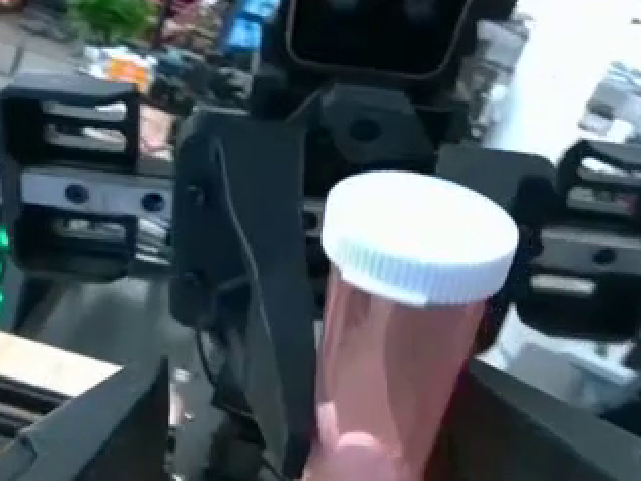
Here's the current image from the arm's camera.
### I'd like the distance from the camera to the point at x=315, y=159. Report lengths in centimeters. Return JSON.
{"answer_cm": 18.2}

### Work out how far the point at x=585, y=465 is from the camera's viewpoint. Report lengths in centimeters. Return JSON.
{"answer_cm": 7.2}

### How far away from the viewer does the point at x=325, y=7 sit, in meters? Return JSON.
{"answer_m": 0.183}

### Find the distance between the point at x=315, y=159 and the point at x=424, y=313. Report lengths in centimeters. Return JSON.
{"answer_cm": 9.8}

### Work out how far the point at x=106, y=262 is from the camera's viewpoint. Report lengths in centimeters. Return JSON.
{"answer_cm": 17.6}

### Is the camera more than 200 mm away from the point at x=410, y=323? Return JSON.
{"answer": false}

